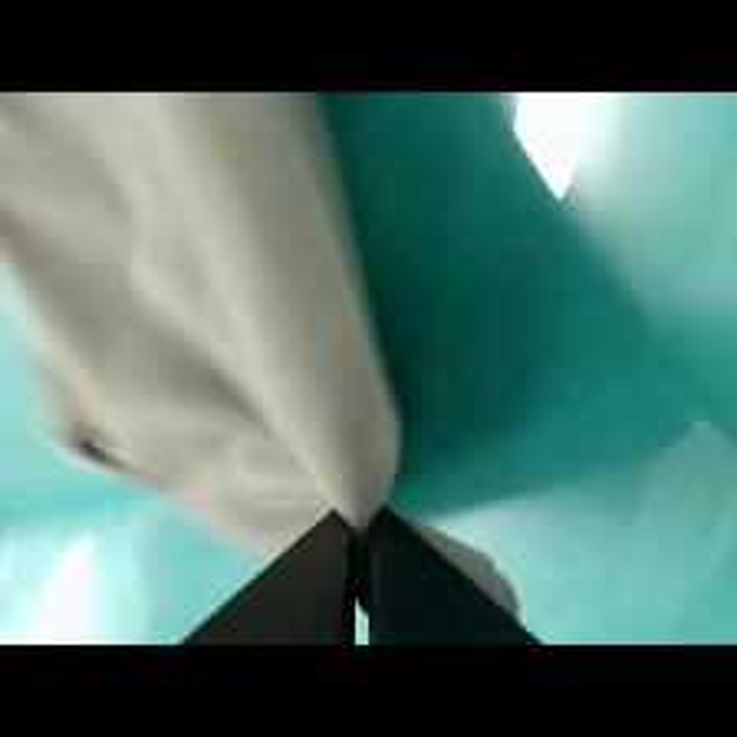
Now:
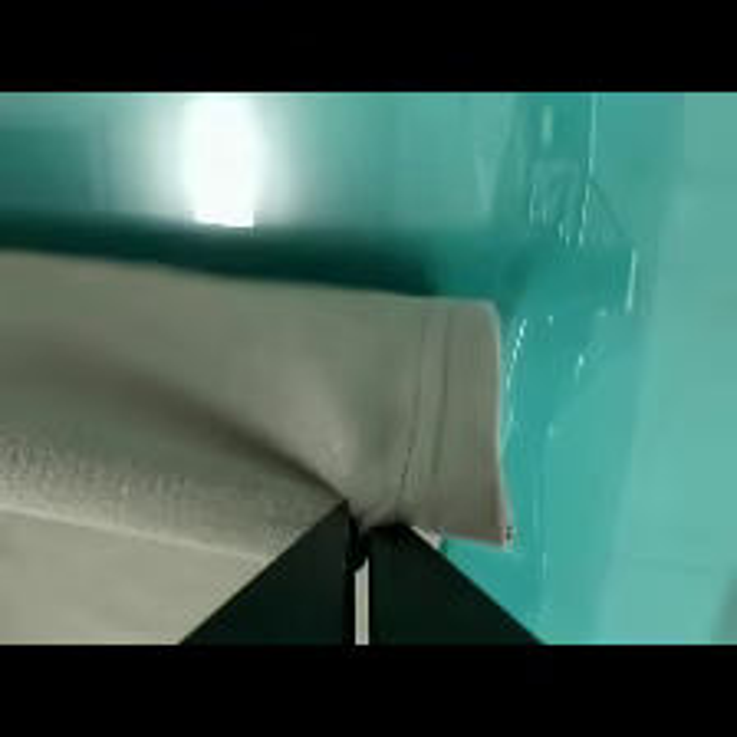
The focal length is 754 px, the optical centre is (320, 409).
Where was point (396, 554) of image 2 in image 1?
on the gripper
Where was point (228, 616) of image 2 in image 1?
on the gripper
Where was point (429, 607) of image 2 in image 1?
on the gripper
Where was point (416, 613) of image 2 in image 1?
on the gripper
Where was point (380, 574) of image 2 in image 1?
on the gripper
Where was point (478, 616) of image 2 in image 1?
on the gripper
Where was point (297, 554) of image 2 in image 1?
on the gripper
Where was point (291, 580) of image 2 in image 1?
on the gripper
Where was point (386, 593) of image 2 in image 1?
on the gripper
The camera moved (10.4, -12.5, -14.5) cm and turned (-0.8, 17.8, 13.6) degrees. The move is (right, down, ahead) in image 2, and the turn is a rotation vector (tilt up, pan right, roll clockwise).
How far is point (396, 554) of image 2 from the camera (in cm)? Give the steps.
Same point in image 1: it moves with the camera, so can't triangulate
Estimated depth ≈ 13.5 cm
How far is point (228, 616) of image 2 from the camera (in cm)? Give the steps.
Same point in image 1: it moves with the camera, so can't triangulate
Estimated depth ≈ 11.1 cm
